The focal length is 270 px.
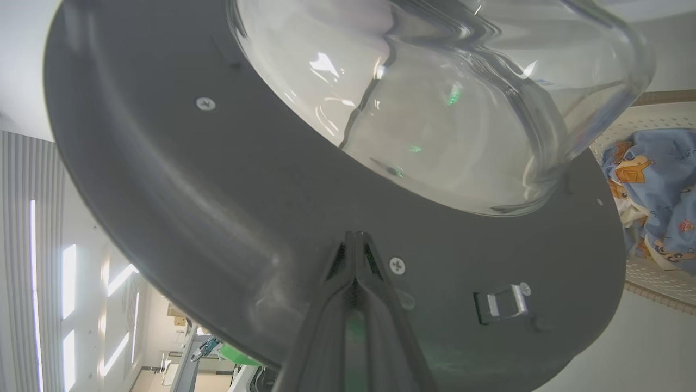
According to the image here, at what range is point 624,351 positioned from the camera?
0.372 meters

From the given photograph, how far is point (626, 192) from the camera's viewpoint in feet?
1.216

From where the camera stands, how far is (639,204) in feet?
1.156

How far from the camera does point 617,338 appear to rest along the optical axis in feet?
1.267

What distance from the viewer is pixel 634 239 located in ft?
1.243
